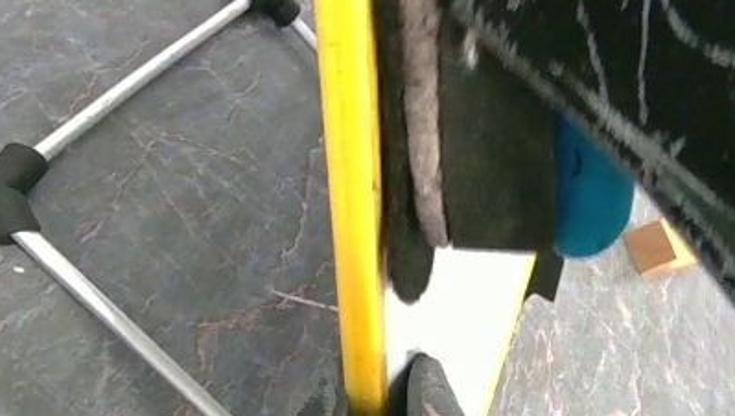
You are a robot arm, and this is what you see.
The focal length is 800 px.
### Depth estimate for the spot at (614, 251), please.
0.44 m

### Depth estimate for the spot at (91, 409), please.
0.19 m

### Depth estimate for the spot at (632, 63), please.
0.08 m

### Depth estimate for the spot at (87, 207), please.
0.21 m

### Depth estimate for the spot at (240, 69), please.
0.28 m

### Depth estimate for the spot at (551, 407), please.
0.33 m

